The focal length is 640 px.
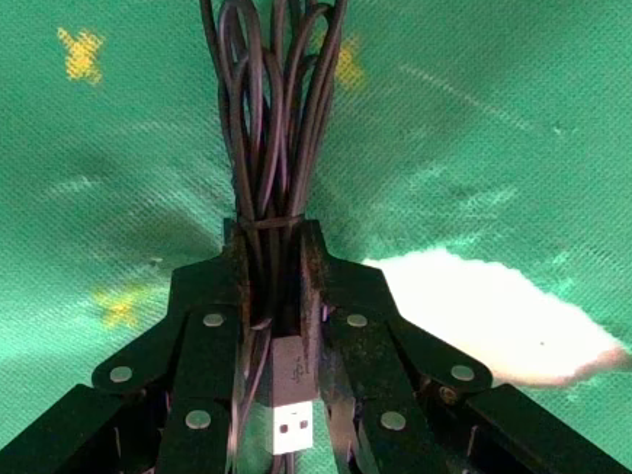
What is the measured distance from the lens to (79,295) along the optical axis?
0.171 m

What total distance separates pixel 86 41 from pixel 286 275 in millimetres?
82

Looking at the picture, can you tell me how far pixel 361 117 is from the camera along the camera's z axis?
17.1 cm

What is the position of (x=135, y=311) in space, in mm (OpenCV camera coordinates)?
(-51, 21, 173)

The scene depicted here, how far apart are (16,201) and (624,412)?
0.587 ft

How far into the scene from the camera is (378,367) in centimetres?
10.3

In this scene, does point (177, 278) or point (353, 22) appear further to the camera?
point (353, 22)

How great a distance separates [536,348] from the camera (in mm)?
184

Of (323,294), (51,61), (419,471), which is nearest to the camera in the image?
(419,471)

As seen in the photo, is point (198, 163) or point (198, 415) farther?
point (198, 163)

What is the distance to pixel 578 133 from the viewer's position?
0.580ft

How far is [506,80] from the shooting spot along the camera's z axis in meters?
0.173

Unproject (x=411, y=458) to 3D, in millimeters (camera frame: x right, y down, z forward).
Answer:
(12, 28, 84)

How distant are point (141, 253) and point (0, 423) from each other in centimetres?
6.6

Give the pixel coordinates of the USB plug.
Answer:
(291, 413)

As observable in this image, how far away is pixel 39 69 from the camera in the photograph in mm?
161

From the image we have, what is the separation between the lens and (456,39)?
6.70 inches

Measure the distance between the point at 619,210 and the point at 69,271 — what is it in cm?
15.0
